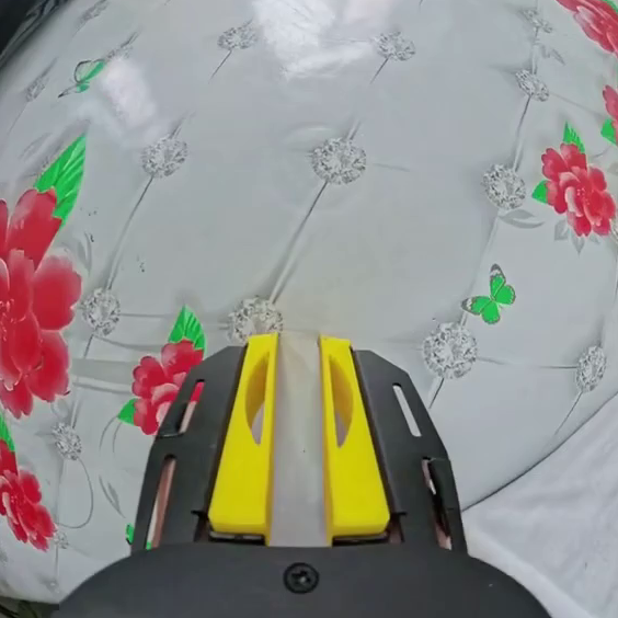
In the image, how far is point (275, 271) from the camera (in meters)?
0.19

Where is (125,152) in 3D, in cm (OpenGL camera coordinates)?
(-14.1, 12.4, -20.0)

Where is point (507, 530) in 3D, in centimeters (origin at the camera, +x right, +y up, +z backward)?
(15.6, -16.7, -16.9)

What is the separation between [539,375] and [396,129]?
19.8 cm

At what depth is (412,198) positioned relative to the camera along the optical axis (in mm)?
192

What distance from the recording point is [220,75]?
7.86 inches

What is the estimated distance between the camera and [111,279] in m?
0.20

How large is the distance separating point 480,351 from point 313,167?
6.38 inches

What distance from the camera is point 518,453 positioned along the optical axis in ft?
0.58

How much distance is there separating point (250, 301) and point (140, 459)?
0.14m

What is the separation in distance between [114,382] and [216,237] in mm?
129

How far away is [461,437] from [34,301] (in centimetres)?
34.8

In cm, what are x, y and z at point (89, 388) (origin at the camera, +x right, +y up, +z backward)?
(-17.0, -5.7, -19.7)

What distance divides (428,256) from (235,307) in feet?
0.42

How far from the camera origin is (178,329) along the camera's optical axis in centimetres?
19.5

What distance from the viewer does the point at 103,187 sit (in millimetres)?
200

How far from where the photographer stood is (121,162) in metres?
0.20

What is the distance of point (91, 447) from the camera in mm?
195
